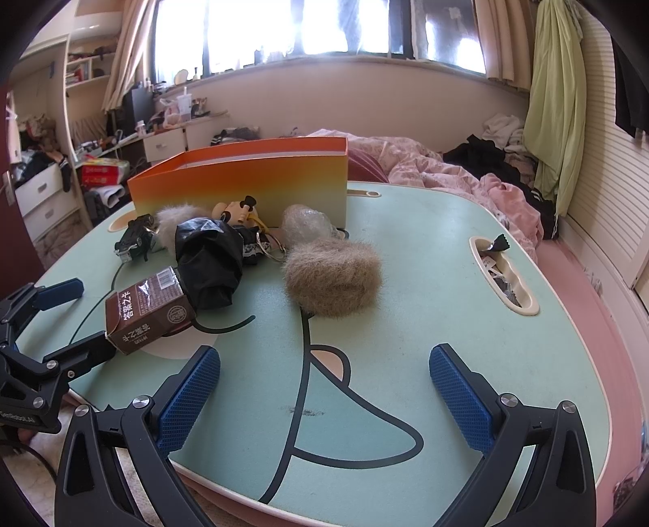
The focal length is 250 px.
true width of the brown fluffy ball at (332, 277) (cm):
5.4
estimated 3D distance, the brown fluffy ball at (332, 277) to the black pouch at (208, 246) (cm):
7.0
